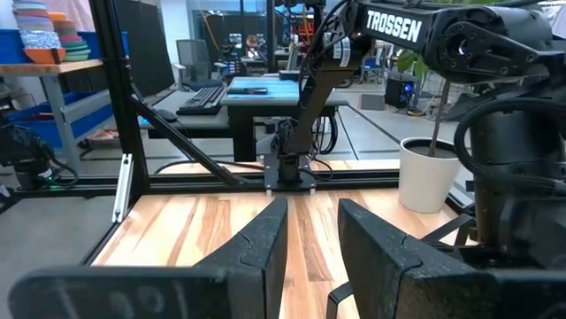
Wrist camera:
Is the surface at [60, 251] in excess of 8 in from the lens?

yep

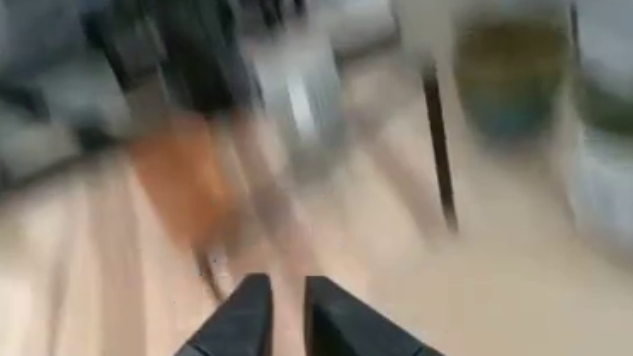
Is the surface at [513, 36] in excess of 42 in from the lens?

nope

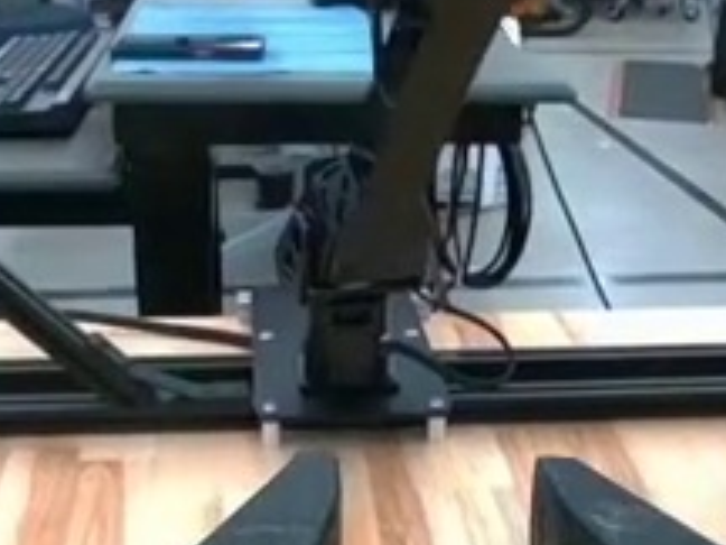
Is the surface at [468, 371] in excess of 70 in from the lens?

nope

